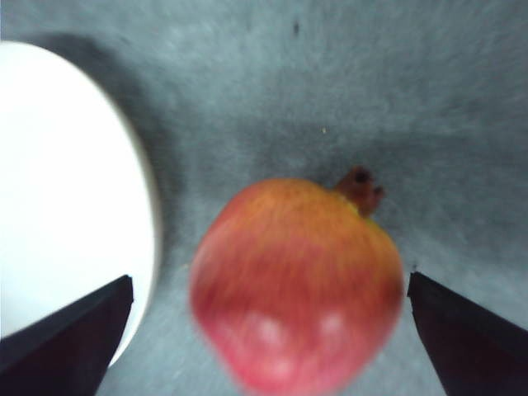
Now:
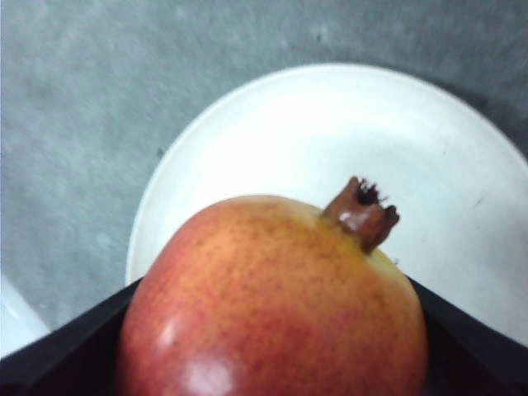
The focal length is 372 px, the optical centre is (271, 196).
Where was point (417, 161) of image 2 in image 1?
[52, 101]
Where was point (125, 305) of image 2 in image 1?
on the gripper
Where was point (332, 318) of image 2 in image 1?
moved
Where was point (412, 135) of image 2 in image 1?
[39, 85]
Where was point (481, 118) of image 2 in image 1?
[54, 55]
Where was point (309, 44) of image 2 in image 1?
out of view
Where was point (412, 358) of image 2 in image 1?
on the gripper
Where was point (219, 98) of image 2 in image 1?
out of view
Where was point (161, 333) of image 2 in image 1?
moved
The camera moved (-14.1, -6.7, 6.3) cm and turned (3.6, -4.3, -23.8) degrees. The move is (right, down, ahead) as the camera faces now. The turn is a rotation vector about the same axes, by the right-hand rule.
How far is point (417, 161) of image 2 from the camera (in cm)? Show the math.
In image 1: (52, 101)
Lens distortion: small
Without the rotation = (52, 101) rotated by (-3.6, 4.3, 23.8) degrees = (140, 58)
Parallax in x = 140 − 417 = -277 px
Pixels from centre = 140 − 271 = -131 px
Depth = (focal length × move right − pixels from centre × move ahead) / parallax = (372 × (-14.1) − (-131) × 6.3) / (-277) = (-5245.2 − (-825.3)) / (-277) = -4419.9 / (-277) = 16.0 cm
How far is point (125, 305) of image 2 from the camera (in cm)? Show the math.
In image 1: it moves with the camera, so can't triangulate
Estimated depth ≈ 9.9 cm
